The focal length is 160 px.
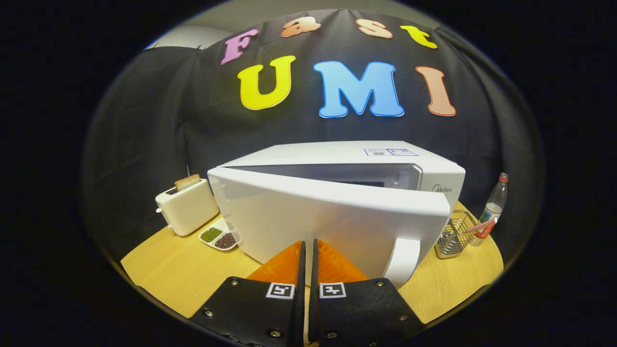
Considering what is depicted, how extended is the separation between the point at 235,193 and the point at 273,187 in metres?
0.079

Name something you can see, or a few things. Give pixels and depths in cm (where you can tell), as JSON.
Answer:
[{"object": "toaster", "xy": [187, 208], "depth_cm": 38.2}, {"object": "bottle", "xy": [492, 207]}, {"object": "microwave", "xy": [337, 154]}]

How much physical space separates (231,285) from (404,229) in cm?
12.3

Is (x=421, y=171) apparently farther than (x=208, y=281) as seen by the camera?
No

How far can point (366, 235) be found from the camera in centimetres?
11.6

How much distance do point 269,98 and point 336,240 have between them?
2.267 ft

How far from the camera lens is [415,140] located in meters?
0.504

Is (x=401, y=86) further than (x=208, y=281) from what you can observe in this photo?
Yes

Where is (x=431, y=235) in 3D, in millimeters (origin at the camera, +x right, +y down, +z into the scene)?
(91, 50, 89)

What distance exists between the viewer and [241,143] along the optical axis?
678 millimetres

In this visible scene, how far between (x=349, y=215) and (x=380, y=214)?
0.078 feet

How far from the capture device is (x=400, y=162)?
0.547ft

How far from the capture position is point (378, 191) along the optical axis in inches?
4.59

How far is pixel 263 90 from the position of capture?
22.82 inches

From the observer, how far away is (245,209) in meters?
0.194

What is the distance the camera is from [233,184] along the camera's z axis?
18.5 centimetres

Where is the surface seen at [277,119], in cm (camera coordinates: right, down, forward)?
(-15.1, -29.3, 61.6)

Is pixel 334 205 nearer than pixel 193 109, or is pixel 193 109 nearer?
pixel 334 205
